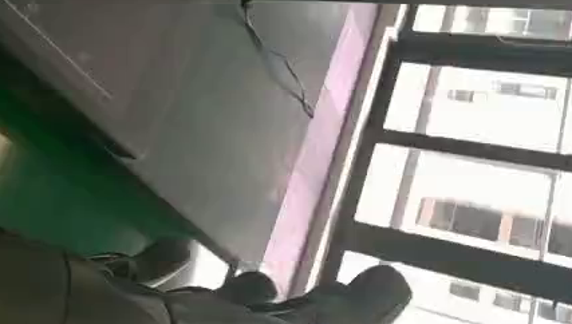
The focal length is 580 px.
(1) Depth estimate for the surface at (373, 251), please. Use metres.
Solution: around 2.162 m
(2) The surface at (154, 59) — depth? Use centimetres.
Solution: around 41.2 cm
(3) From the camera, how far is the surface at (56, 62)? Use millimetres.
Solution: around 330 mm
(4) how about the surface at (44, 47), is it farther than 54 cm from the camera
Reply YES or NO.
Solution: NO
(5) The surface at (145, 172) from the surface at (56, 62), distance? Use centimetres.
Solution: around 14.0 cm
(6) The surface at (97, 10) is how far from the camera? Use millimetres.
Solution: around 351 mm
